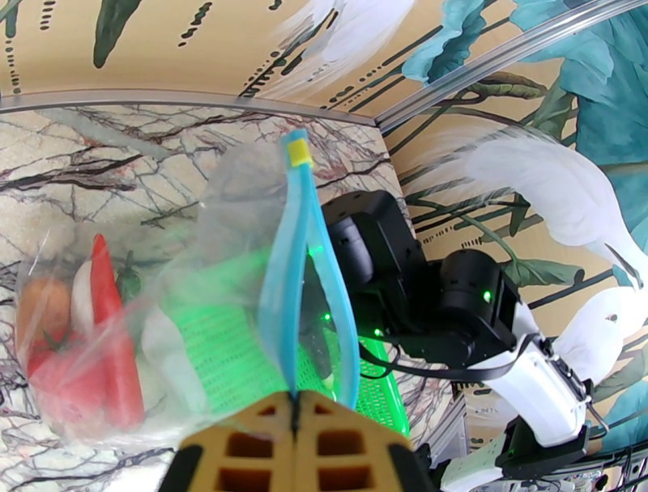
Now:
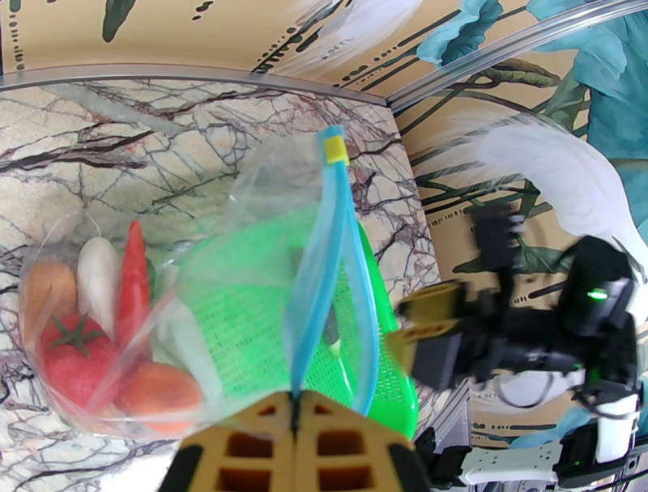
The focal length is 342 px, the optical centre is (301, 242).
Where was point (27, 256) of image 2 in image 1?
[21, 271]
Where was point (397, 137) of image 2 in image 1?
[385, 156]
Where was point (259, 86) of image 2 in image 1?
[246, 110]
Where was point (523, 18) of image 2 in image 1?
[507, 29]
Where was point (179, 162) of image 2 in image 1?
[167, 184]
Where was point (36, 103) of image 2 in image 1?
[31, 127]
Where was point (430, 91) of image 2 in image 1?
[418, 110]
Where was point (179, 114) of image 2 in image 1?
[167, 138]
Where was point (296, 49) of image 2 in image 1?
[281, 73]
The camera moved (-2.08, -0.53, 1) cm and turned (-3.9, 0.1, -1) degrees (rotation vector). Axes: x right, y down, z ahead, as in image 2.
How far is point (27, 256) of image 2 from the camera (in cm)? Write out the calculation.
Match in image 1: (21, 271)
Lens distortion: too large to triangulate
Depth ≈ 25.6 cm
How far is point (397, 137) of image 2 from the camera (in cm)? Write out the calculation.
Match in image 1: (385, 156)
Lens distortion: too large to triangulate
Depth ≈ 74.9 cm
